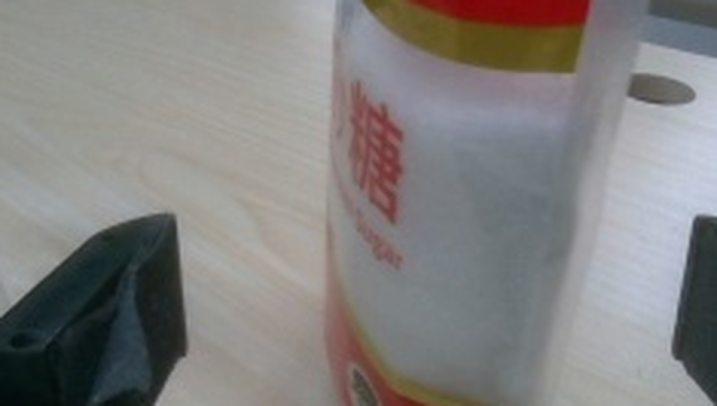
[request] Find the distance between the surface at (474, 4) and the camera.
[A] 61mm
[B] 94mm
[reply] B
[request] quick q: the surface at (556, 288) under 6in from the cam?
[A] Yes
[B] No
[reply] A
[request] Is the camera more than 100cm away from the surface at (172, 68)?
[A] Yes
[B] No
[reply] B
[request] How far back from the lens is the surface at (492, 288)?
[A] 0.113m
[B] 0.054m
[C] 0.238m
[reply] A
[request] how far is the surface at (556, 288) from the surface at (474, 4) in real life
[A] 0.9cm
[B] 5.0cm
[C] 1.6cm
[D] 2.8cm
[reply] B
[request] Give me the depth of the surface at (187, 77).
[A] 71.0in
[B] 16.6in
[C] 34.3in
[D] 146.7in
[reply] B
